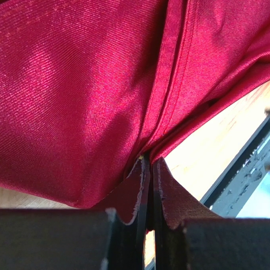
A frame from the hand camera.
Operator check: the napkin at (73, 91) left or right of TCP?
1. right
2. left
2.
